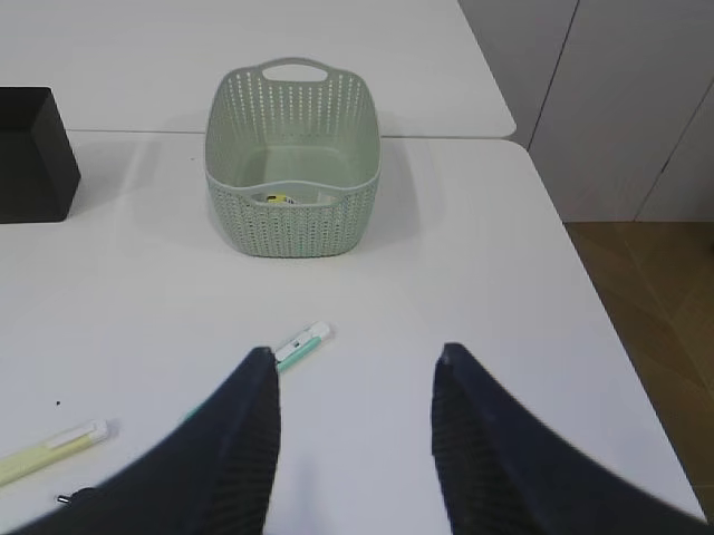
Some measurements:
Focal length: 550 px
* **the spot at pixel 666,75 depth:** 130.2 centimetres
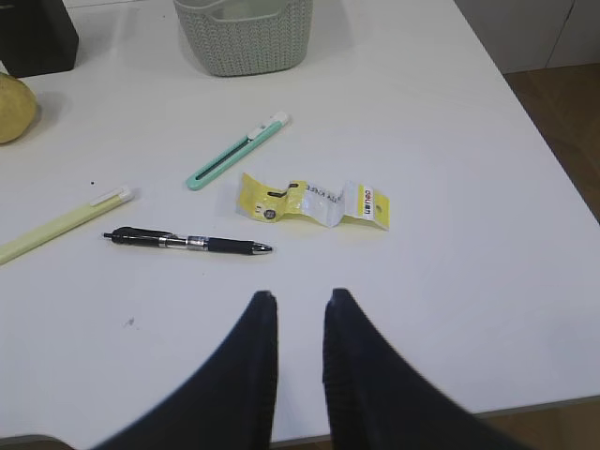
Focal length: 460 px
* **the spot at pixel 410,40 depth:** 56.3 centimetres
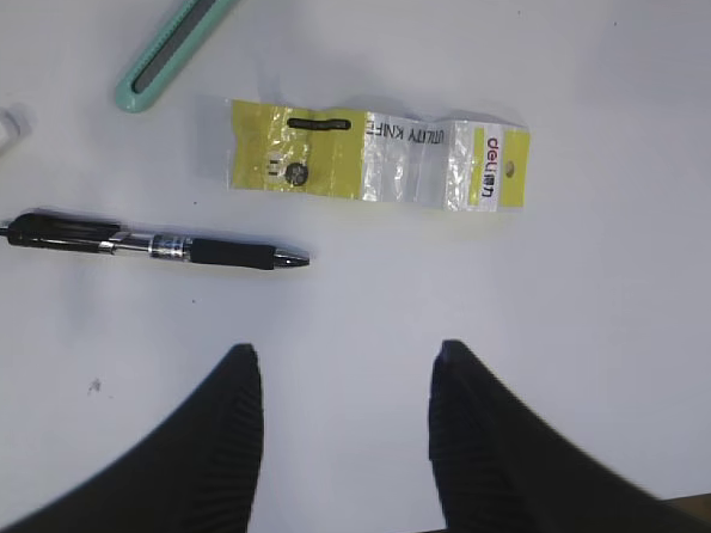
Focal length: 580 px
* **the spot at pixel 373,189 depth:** 25.7 centimetres
